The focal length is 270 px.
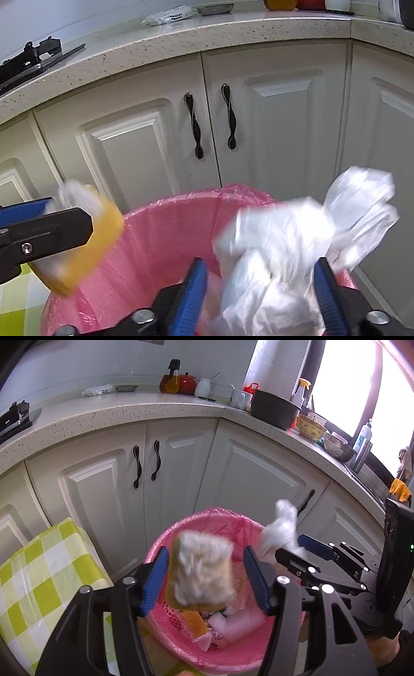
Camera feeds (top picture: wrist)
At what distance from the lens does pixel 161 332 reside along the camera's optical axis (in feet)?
0.24

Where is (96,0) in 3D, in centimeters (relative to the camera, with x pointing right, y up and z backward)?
(-40.8, 57.7, -75.6)

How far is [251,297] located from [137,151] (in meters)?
0.41

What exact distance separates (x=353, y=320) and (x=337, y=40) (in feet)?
1.70

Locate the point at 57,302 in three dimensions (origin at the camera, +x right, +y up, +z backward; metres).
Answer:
(-0.129, -0.103, -0.179)

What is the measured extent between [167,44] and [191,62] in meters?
0.06

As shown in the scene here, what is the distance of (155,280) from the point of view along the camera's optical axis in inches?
11.40

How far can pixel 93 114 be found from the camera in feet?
1.38

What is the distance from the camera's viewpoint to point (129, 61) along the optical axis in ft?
1.20

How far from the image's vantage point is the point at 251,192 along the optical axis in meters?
0.24

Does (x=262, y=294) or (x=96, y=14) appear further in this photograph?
(x=96, y=14)

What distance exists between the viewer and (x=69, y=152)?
1.447 ft

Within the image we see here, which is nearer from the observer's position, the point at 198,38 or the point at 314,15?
the point at 198,38

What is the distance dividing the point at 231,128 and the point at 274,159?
0.462 ft

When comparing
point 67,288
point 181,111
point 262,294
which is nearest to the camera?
point 262,294

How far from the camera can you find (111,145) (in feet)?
1.51

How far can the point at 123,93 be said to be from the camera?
0.42 meters

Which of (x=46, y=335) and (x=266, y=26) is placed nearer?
(x=46, y=335)

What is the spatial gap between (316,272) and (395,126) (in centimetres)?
43.7

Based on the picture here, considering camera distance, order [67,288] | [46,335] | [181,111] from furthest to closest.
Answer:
[181,111] → [46,335] → [67,288]

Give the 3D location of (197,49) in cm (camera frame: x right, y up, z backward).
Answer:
(-2.0, 17.9, -38.5)

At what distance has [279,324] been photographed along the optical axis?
0.10 meters

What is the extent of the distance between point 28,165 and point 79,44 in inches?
23.41
